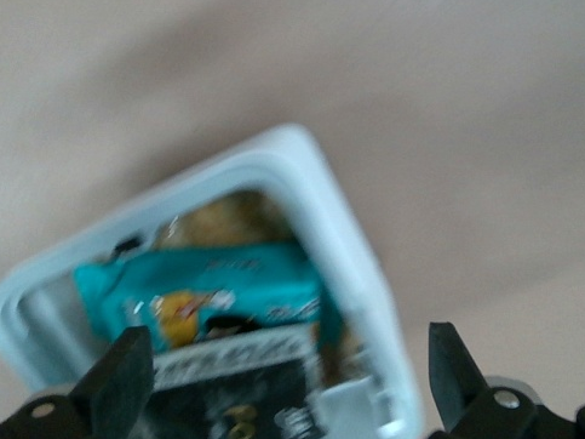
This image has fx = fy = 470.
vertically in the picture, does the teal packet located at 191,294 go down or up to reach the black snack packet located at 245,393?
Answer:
Down
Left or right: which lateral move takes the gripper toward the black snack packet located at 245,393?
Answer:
Left
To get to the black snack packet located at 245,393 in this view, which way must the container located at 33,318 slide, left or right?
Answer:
Right
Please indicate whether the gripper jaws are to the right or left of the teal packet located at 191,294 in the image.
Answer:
Right
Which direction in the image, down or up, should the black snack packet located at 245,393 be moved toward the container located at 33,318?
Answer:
Up
